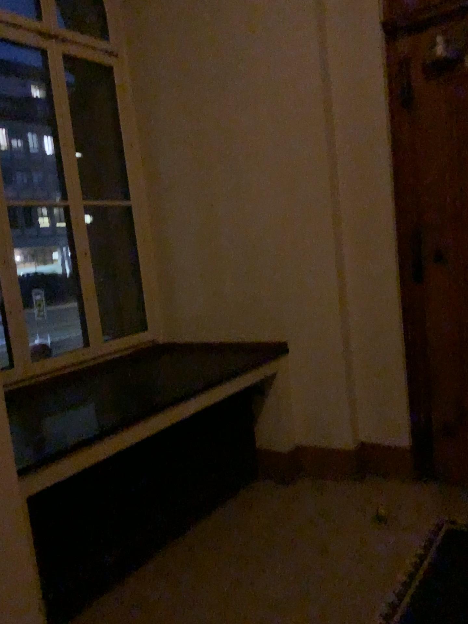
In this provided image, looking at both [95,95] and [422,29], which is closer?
[422,29]

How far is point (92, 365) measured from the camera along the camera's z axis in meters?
3.45

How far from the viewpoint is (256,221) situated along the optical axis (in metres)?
3.53

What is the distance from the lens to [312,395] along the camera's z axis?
3525mm

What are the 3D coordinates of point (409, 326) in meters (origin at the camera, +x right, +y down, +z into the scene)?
(1.14, 0.14, 3.32)

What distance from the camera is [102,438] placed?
2.27 meters

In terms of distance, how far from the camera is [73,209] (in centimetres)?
325

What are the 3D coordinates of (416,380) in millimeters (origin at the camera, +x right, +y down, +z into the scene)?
(1202, 491, 3377)

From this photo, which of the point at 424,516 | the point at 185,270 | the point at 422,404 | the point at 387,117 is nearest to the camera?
the point at 424,516

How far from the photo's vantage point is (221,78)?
11.4 feet

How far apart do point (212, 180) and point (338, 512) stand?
2311mm

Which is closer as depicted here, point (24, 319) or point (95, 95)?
point (24, 319)

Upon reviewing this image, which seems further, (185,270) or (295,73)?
(185,270)

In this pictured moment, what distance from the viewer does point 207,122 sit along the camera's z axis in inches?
141

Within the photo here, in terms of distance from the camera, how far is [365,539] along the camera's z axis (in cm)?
275

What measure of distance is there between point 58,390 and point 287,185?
6.43ft

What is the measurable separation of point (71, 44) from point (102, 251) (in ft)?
4.82

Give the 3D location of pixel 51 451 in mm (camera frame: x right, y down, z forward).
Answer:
(-735, 590, 2090)

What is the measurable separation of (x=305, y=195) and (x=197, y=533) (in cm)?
217

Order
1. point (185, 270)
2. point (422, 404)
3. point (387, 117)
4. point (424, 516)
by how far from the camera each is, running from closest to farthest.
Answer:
point (424, 516) < point (387, 117) < point (422, 404) < point (185, 270)

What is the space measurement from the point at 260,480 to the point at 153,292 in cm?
157

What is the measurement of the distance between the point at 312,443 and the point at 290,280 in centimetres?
114

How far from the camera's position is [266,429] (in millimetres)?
3562
